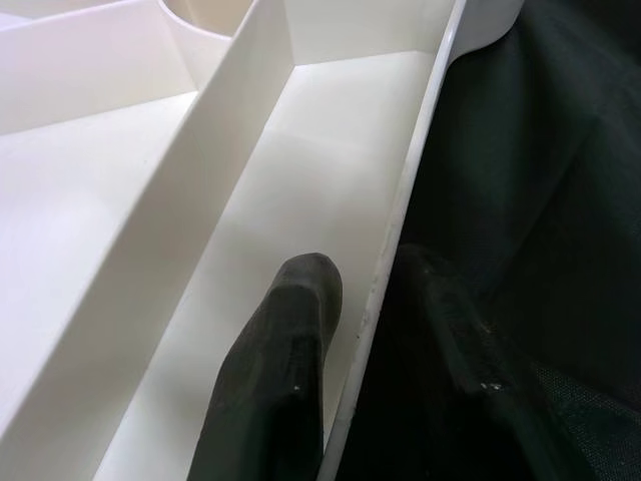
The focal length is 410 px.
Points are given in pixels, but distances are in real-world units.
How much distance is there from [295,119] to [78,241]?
98mm

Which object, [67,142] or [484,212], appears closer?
[484,212]

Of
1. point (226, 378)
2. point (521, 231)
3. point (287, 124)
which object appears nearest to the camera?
point (226, 378)

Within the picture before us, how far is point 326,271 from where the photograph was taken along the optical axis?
0.294ft

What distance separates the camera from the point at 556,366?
11.1 centimetres

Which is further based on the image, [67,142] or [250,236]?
[67,142]

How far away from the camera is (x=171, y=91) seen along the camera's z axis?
0.18 meters

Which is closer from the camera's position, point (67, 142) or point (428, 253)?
point (428, 253)

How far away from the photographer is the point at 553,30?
0.579ft

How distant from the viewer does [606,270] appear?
125 mm

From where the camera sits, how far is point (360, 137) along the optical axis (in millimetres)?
159

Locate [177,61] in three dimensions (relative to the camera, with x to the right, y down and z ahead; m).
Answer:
(-0.062, -0.076, 0.174)

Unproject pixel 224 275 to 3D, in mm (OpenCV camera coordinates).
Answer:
(-33, 12, 138)

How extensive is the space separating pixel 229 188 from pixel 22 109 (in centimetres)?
11.2

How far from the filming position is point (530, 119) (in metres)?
0.16

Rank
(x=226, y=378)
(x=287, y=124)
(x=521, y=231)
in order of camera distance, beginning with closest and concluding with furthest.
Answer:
(x=226, y=378), (x=521, y=231), (x=287, y=124)

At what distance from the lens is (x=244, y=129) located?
0.16 metres

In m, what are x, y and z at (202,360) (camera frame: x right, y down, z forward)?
(-0.036, 0.037, 0.123)

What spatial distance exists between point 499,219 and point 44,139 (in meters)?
0.20

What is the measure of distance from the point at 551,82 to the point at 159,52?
16.3 cm

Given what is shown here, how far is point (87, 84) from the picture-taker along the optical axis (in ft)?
0.60

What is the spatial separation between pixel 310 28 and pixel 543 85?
0.316 feet

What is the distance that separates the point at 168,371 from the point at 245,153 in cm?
8.3
